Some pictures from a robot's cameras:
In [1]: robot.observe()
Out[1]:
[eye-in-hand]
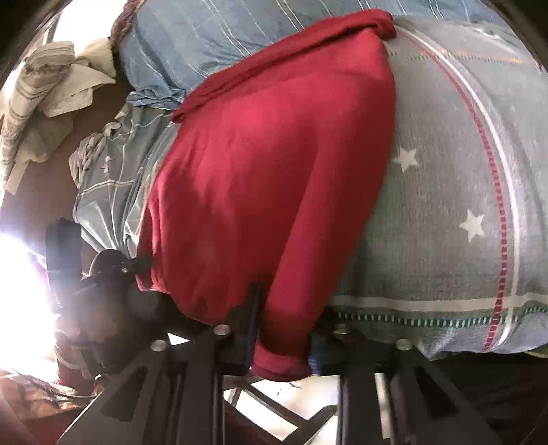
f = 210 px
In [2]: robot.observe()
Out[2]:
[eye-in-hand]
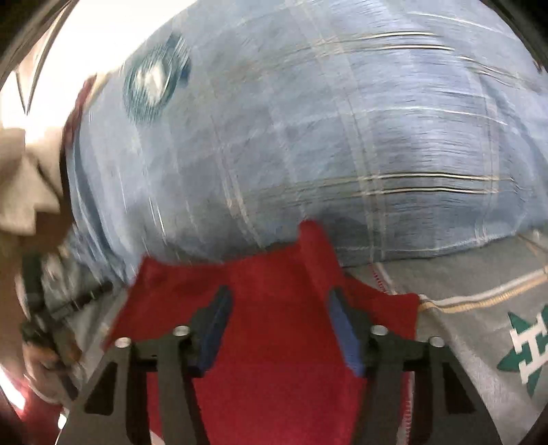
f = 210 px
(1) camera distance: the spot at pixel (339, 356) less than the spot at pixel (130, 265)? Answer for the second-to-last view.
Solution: yes
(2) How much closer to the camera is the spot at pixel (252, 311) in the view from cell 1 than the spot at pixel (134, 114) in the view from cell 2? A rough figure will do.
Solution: 141 millimeters
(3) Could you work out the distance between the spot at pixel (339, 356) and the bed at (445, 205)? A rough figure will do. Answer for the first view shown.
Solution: 86 millimeters
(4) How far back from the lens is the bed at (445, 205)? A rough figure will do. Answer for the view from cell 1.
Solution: 78 millimeters
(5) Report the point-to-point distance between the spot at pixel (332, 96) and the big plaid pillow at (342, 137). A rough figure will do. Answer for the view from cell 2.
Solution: 41 millimeters
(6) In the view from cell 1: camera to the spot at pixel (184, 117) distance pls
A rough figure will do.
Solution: 321 millimeters
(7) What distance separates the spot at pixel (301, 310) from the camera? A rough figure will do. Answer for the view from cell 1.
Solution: 89 millimeters
